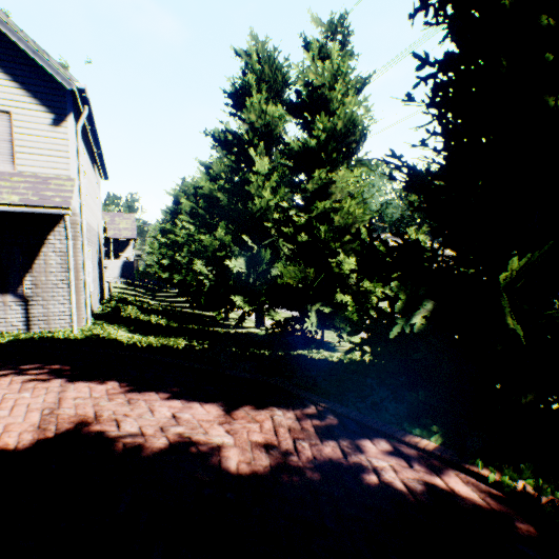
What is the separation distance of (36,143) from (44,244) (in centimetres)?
277

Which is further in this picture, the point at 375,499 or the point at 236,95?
the point at 236,95

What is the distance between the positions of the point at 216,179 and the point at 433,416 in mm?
17787

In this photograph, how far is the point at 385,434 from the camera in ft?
12.1

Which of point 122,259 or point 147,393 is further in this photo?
point 122,259

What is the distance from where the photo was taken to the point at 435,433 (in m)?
3.76

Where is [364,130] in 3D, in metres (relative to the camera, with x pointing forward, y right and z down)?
(8.91, 2.20, -3.82)

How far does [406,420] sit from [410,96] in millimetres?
4286

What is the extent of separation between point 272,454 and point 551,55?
4759 millimetres

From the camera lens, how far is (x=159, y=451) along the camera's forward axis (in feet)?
10.5

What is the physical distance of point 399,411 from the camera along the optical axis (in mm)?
4220

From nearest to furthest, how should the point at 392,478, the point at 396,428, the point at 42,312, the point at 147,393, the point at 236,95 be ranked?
the point at 392,478 → the point at 396,428 → the point at 147,393 → the point at 42,312 → the point at 236,95

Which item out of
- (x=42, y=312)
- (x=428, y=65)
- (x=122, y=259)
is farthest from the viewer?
(x=122, y=259)

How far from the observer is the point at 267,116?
1341cm

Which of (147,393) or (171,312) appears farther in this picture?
(171,312)

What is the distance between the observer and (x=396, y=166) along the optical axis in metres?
5.84

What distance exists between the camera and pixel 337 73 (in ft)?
29.4

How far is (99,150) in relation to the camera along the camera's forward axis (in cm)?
1445

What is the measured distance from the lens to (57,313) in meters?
9.90

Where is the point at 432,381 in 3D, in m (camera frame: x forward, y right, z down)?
(4.87, 2.25, 1.51)

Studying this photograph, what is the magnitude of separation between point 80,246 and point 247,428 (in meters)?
9.07

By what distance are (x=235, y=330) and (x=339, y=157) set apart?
723 centimetres

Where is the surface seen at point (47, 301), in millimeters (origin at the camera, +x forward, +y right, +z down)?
(9795, -6738, 662)
